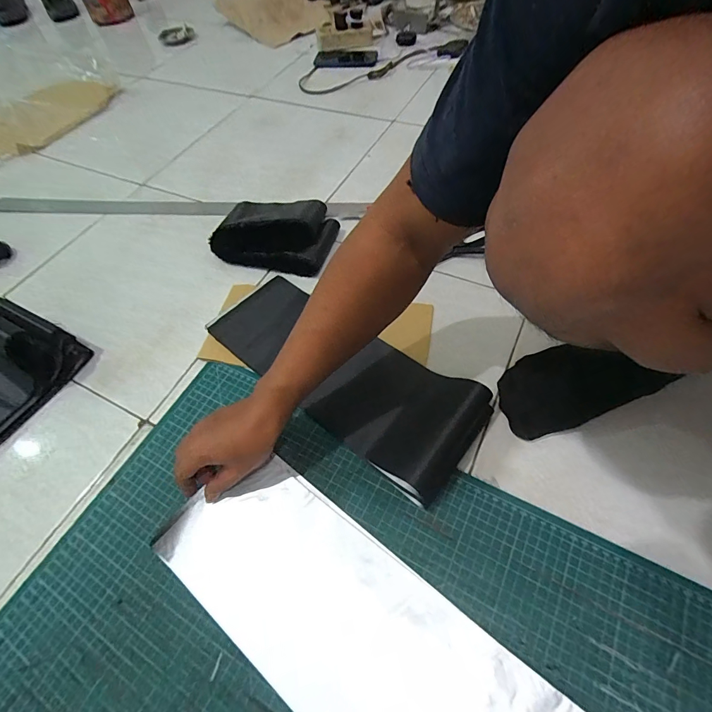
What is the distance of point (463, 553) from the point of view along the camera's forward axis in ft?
1.247

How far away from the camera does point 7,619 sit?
376 millimetres

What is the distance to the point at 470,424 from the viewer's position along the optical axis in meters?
0.423

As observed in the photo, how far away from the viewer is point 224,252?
0.604m

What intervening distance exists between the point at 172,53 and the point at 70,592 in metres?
1.373

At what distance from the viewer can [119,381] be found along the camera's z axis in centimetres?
51.9

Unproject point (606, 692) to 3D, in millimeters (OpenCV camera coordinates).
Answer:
(212, 285, 315)

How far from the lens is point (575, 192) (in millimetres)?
143

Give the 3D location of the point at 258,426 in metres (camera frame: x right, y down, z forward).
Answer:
(-0.098, 0.071, 0.374)

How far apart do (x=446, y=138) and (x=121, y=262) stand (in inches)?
23.97

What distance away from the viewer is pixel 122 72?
1.024 metres

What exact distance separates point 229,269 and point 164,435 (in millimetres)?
288

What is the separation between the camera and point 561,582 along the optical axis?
1.180 ft

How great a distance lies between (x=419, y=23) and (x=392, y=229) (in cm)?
118.4

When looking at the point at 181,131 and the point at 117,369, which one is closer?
the point at 117,369

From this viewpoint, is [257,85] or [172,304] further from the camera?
[257,85]

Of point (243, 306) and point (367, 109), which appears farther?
point (367, 109)

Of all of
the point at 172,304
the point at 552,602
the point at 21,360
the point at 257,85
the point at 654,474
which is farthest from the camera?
the point at 257,85

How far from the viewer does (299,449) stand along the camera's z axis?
0.450 m

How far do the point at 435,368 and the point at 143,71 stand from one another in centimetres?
119.9

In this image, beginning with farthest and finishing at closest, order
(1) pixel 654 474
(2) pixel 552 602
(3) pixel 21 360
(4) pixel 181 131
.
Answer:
(4) pixel 181 131 > (3) pixel 21 360 > (1) pixel 654 474 > (2) pixel 552 602

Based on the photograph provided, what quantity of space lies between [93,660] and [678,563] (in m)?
0.568

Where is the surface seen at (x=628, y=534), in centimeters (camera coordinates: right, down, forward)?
(27.7, 18.1, 37.8)
